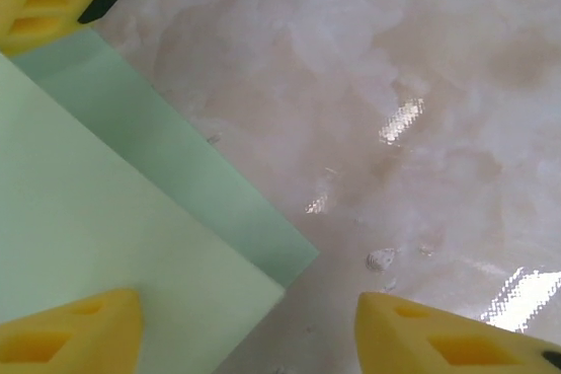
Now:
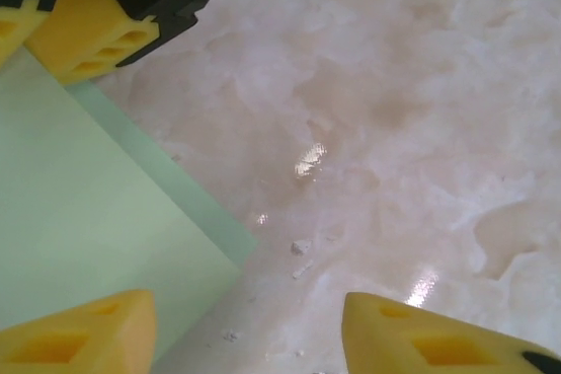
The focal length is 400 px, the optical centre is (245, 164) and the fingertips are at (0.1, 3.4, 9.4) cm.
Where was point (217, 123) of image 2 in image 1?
[266, 90]
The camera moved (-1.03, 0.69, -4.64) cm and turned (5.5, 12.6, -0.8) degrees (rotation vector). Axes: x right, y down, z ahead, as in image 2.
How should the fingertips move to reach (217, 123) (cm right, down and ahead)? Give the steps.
In image 1: (266, 90)
Lens distortion: small
With the camera's turn undone = (266, 90) rotated by (-5.5, -12.6, 0.8) degrees = (178, 128)
Parallax in x = 178 − 217 = -39 px
Pixels from centre = 178 − 245 = -67 px
Depth = (focal length × move right − pixels from centre × move ahead) / parallax = (400 × (-1.03) − (-67) × (-4.64)) / (-39) = (-412 − 310.88) / (-39) = -722.88 / (-39) = 18.5 cm
Right of the camera = (x − centre x) × depth / focal length = (217 − 245) × 18.5 / 400 = -1.3 cm
Down from the camera = (y − centre y) × depth / focal length = (123 − 164) × 18.5 / 400 = -1.9 cm
From the fingertips = (right, down, depth) − fingertips = (-1.3, -1.9, 18.5) − (0.1, 3.4, 9.4) = (-1.4, -5.3, 9.1) cm
Would closing now pinch that exact spot? no
